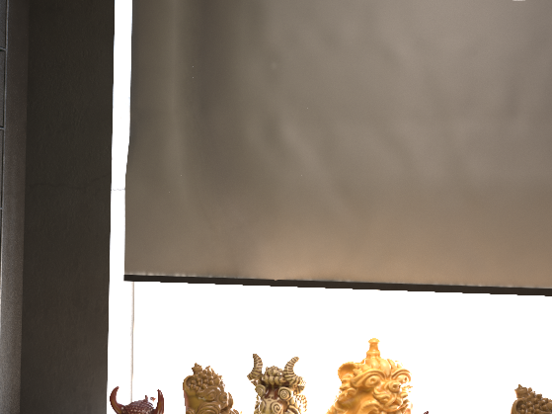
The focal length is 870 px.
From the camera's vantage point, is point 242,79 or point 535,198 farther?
point 242,79

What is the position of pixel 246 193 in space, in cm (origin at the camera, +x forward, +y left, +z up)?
(364, 13, 6)

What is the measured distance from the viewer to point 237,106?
3669 mm

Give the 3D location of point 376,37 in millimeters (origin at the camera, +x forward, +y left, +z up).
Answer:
(3566, -403, 685)

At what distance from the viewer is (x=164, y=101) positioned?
3.78 meters

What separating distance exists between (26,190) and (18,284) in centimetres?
43

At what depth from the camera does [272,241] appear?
3618mm

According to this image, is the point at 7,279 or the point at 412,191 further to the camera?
the point at 7,279

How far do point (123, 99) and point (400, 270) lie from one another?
1.47 metres

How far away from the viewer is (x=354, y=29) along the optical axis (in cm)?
359

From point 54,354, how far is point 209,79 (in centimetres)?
141

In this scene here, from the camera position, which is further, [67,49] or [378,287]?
[67,49]

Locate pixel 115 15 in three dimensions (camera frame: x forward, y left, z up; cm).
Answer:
(385, 72, 86)

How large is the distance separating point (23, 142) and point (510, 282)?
2.18 meters

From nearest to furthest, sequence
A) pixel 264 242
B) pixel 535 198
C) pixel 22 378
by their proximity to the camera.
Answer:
1. pixel 535 198
2. pixel 264 242
3. pixel 22 378

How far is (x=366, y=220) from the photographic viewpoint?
3542 millimetres

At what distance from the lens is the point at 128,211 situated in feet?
12.5

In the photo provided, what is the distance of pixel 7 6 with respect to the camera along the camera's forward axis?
362 cm

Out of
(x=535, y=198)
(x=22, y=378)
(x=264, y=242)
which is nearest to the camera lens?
(x=535, y=198)

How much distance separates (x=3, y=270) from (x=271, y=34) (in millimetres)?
1549

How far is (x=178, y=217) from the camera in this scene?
3.74 m

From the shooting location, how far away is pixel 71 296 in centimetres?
386

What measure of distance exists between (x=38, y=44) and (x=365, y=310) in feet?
6.25
